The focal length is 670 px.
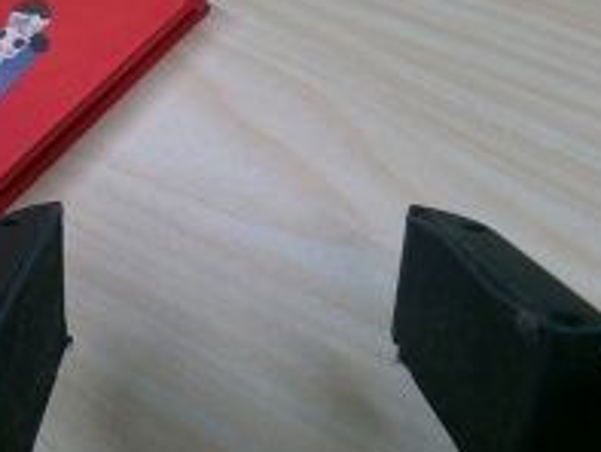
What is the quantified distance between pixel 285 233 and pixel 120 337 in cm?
3.9

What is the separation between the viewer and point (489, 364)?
78mm

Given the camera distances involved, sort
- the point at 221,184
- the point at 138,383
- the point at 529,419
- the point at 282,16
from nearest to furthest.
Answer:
1. the point at 529,419
2. the point at 138,383
3. the point at 221,184
4. the point at 282,16

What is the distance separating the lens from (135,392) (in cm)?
11.5

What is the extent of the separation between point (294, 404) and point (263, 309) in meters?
0.018

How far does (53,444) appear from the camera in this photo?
0.354 ft

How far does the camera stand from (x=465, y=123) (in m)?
0.156

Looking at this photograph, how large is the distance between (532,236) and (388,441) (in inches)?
2.06

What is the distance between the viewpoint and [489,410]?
0.079m

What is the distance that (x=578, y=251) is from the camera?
14.3 cm

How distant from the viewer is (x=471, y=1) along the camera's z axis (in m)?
0.176

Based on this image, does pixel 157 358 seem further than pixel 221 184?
No

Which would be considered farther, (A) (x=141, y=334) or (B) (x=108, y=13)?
(B) (x=108, y=13)

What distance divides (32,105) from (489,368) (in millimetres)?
98

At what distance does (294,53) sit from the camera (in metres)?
0.159

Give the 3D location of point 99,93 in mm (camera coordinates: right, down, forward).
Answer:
(-43, -28, 135)

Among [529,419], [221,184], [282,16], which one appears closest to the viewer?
[529,419]

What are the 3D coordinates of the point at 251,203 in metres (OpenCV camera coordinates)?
(-0.010, -0.005, 0.137)

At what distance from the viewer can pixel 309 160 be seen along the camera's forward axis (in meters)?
0.145

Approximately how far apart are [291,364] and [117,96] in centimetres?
7.0

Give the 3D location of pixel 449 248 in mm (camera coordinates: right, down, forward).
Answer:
(18, 3, 86)

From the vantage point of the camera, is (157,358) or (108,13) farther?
(108,13)

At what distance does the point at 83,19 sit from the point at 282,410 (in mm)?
93
